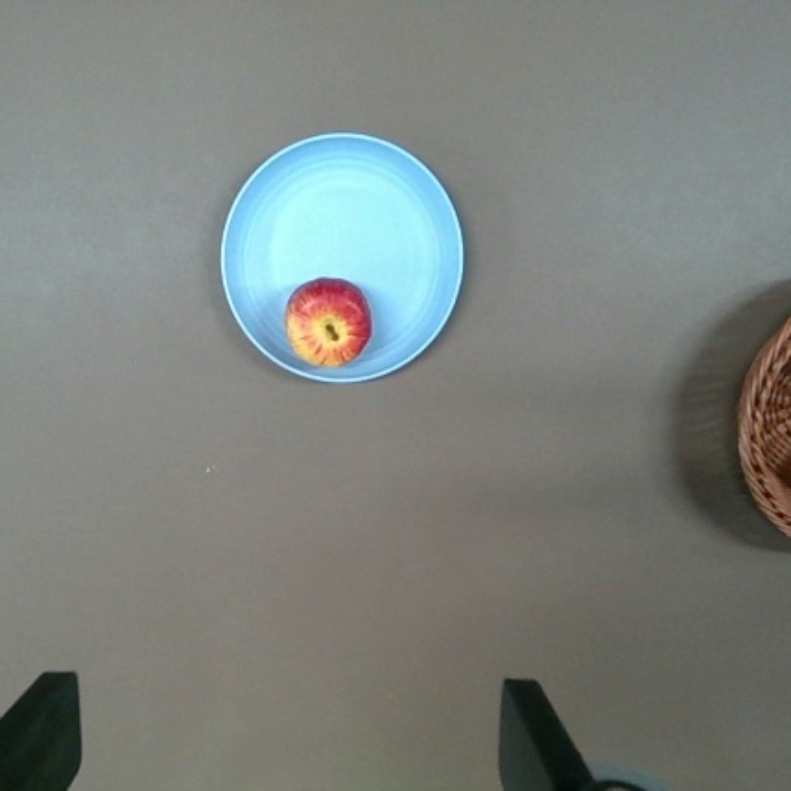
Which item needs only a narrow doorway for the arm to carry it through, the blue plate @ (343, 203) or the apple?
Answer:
the apple
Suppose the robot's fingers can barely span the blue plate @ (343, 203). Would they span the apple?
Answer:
yes
